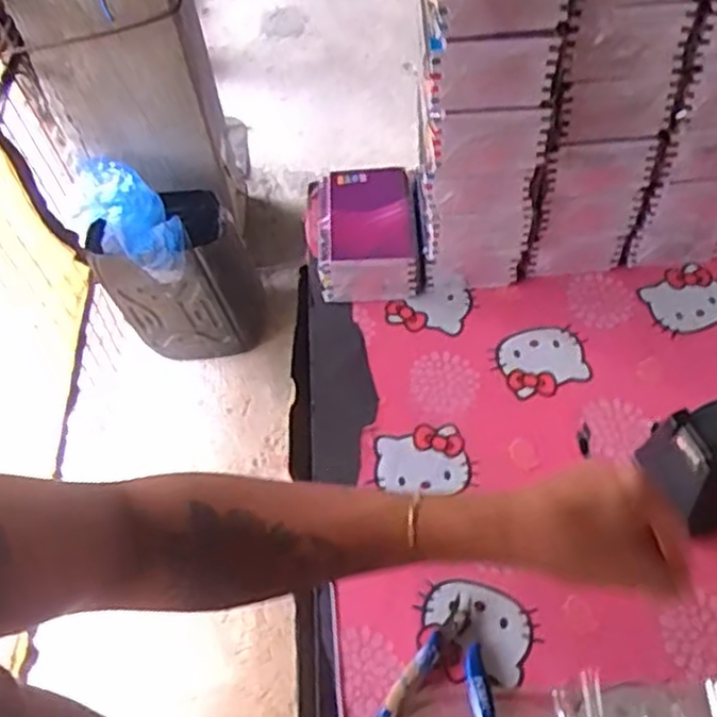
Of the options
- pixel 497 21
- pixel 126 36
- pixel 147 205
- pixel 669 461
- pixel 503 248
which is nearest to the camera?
pixel 497 21

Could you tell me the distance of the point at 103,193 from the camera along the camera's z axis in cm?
157.9

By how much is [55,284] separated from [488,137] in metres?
1.229

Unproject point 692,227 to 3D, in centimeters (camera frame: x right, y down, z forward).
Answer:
(31.9, -12.6, 72.5)

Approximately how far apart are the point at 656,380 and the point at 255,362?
1.324 m

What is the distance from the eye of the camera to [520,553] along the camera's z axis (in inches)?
16.48

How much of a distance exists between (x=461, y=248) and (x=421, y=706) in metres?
0.397

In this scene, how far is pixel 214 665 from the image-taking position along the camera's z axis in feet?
4.853

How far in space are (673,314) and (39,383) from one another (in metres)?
1.190

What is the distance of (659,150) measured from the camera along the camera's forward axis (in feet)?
2.114

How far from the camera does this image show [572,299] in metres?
0.750

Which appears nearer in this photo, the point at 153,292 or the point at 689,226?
the point at 689,226

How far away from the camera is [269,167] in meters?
2.328

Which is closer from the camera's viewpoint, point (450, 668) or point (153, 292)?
point (450, 668)

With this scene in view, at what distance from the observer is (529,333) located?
28.78 inches

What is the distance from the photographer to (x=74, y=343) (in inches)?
64.65

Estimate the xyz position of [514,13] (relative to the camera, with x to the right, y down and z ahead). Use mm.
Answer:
(106, -234, 514)

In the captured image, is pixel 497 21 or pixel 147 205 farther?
pixel 147 205

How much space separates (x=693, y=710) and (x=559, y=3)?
0.492 meters

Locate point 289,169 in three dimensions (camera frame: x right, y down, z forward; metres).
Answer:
(-0.217, -0.596, 2.393)

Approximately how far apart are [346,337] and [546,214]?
223 mm

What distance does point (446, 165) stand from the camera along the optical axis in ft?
2.032

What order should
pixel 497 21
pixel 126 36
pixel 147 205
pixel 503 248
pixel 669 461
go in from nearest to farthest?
pixel 497 21, pixel 669 461, pixel 503 248, pixel 126 36, pixel 147 205
